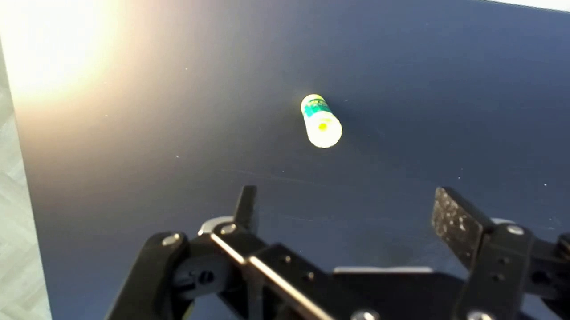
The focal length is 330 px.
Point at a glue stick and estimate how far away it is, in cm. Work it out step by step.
Location: (323, 126)
Edges: (305, 124), (335, 116)
Size in pixels = sqrt((335 - 305)^2 + (124 - 116)^2) = 31 px
Real size: about 2.8 cm
Depth = focal length * real size / size in pixels = 330 * 2.8 / 31 = 29.8 cm
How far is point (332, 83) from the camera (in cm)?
39.8
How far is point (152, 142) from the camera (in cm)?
42.1
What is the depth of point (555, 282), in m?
0.11
